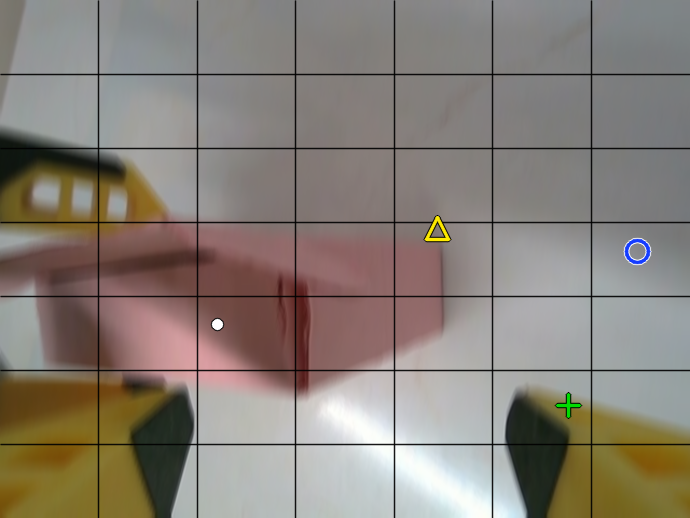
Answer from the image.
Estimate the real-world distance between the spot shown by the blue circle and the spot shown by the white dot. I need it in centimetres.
15.0 cm
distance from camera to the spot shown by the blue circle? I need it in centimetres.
15.5 cm
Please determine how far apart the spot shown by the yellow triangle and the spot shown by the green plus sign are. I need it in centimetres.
12.3 cm
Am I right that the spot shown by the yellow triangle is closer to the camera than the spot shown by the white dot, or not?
no
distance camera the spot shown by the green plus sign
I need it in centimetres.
8.3 cm
